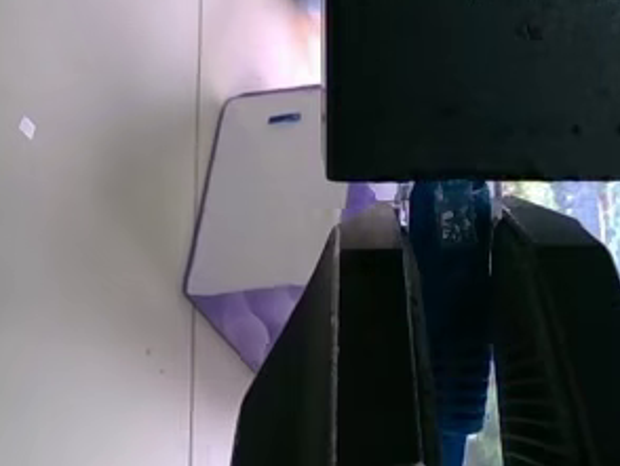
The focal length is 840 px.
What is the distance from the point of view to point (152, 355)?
0.915 ft

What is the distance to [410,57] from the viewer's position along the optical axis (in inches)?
3.09

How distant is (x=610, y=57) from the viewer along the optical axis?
7.7cm

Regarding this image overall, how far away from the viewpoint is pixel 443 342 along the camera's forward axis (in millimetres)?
89

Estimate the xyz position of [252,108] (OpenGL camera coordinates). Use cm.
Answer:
(-2.4, 5.1, -33.9)

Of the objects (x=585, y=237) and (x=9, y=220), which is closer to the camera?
(x=585, y=237)

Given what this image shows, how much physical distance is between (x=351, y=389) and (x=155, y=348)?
8.77 inches

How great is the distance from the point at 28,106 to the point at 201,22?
0.14 meters

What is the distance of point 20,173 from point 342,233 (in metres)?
0.15

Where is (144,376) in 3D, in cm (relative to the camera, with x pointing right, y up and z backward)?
(-5.4, -4.6, -27.3)

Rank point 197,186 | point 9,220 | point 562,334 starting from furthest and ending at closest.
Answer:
point 197,186
point 9,220
point 562,334

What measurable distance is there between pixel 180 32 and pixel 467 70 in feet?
0.88

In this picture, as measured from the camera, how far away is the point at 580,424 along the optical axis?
64mm

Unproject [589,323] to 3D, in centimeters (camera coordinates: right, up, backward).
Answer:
(2.3, -0.8, -7.0)

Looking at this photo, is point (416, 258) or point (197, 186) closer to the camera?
point (416, 258)

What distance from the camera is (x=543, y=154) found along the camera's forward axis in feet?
0.27

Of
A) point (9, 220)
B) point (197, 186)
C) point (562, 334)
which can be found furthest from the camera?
point (197, 186)

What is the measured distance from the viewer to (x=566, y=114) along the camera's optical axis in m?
0.08

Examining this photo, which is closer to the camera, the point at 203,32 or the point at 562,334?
the point at 562,334

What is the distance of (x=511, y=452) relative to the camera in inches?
3.04

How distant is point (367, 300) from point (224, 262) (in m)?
0.24

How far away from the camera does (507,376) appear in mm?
81
